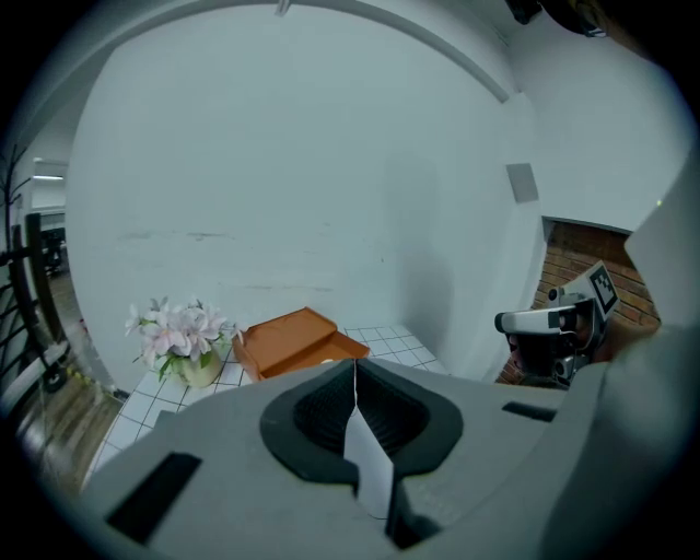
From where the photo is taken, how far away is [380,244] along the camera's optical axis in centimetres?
54.0

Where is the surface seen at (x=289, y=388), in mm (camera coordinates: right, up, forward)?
(-28, -49, 63)

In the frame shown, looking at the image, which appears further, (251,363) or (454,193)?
(454,193)

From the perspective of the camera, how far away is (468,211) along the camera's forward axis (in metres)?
0.604

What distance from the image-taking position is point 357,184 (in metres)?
0.463

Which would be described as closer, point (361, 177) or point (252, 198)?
point (252, 198)

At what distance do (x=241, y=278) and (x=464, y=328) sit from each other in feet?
3.553

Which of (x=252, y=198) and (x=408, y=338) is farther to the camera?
(x=408, y=338)

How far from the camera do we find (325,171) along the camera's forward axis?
1.402 ft

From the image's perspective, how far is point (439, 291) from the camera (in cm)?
67.4

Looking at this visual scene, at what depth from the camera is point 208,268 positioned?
16.23 inches

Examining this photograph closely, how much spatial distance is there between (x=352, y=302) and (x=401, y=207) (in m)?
0.370

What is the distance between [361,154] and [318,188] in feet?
0.571

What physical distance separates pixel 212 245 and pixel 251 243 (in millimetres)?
123

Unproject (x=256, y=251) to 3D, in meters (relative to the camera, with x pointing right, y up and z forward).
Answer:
(-0.279, 0.084, 0.442)

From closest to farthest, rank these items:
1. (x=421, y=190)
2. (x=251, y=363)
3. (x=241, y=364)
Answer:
(x=251, y=363) → (x=241, y=364) → (x=421, y=190)

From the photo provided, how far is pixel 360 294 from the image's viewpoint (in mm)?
574

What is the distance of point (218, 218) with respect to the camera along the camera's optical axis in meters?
0.383

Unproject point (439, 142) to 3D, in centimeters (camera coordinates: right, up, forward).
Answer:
(33.4, 52.5, 48.1)

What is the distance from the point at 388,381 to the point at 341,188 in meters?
0.502

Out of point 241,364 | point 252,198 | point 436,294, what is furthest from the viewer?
point 436,294

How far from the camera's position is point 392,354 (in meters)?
0.479

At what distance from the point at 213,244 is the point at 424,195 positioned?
712 millimetres
